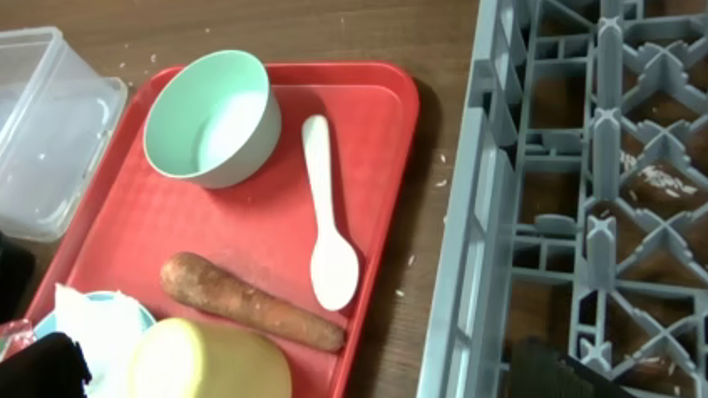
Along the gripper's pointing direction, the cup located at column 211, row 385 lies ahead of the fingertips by 0.135 meters.
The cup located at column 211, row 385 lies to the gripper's left.
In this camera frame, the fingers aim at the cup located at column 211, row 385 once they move down.
